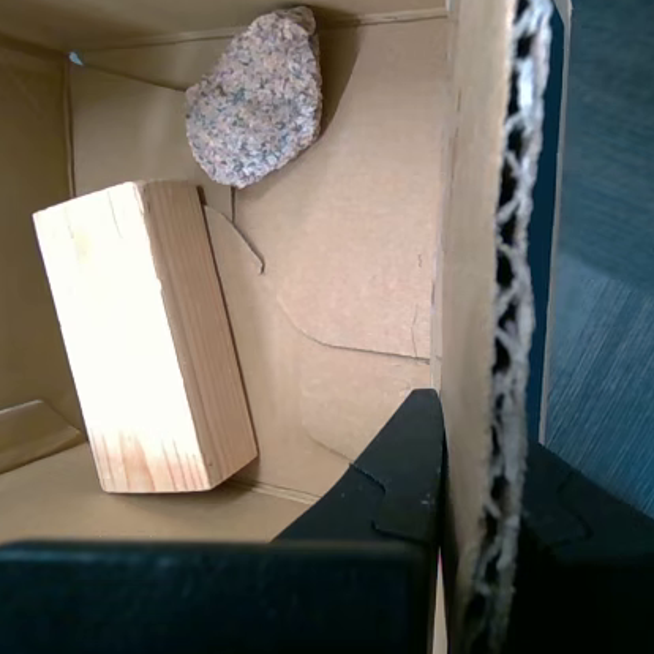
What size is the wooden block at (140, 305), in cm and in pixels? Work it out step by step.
True span: about 12.0 cm
Opposite edges: (111, 188), (187, 490)
Span in the image = sqrt((187 - 111)^2 + (490 - 188)^2) = 311 px
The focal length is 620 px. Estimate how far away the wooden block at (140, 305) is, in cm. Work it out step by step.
Depth = focal length * true span / span in the image = 620 * 12.0 / 311 = 23.9 cm
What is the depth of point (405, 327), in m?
0.235
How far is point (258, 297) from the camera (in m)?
0.256
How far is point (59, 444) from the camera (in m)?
0.283
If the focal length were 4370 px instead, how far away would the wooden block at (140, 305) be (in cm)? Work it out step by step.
Depth = focal length * true span / span in the image = 4370 * 12.0 / 311 = 168.6 cm
